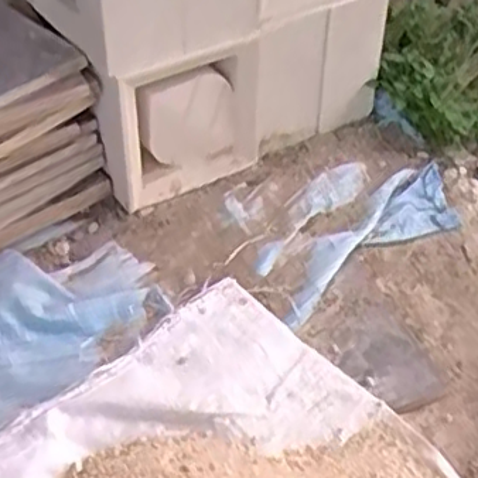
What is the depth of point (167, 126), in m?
1.002
